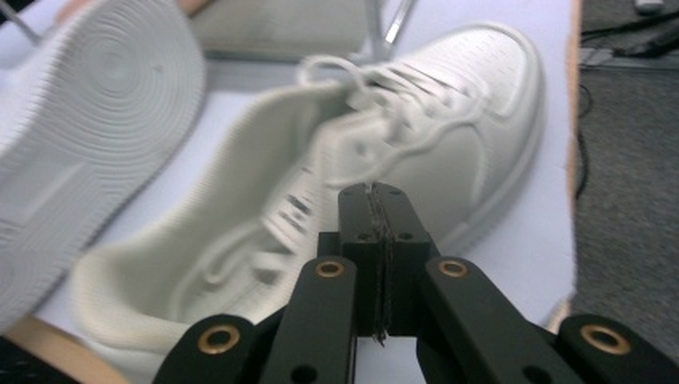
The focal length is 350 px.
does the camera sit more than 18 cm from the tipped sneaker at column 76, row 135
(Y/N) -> Y
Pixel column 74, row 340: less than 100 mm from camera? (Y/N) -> N
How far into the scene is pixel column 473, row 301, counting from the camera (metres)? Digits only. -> 0.061
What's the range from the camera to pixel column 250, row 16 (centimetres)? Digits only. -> 39.2
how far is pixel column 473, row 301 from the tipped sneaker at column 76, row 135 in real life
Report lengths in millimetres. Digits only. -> 261
